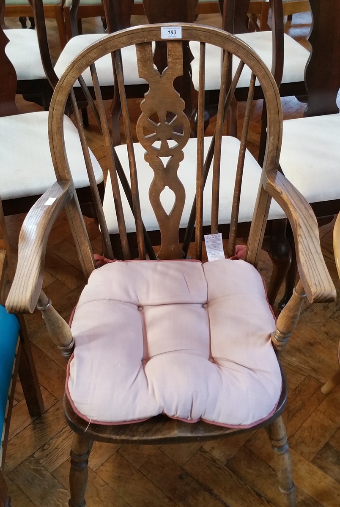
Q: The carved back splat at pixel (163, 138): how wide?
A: 0.4 feet.
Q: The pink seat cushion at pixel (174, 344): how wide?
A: 1.3 feet.
